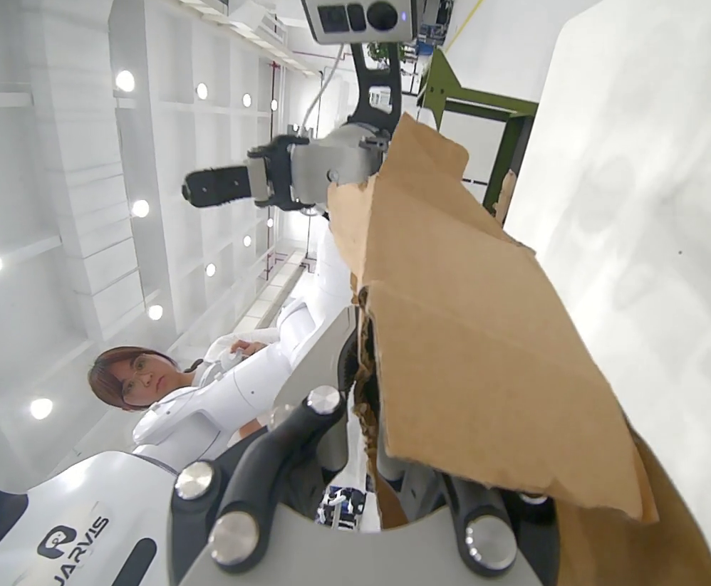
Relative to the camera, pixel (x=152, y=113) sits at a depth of 4.352 meters.
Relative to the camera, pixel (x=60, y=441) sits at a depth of 3.884 meters.
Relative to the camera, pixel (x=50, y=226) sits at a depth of 3.800 meters.
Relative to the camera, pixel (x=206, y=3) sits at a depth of 4.086 meters.
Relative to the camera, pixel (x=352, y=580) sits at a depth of 0.051 meters.
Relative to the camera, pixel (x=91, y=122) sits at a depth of 3.794 meters.
